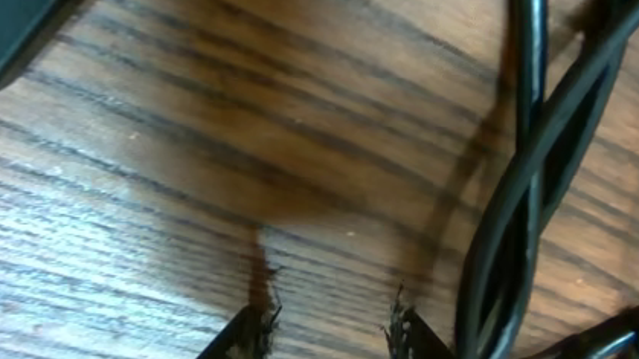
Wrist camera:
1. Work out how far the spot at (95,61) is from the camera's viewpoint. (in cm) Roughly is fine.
7 cm
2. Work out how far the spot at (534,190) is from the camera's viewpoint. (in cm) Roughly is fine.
9 cm
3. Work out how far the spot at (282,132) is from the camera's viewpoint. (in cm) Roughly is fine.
8 cm
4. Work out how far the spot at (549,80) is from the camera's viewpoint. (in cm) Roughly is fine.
8 cm
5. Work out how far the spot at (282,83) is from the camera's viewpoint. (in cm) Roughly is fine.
8 cm
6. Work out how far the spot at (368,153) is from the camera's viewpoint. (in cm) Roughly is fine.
8 cm
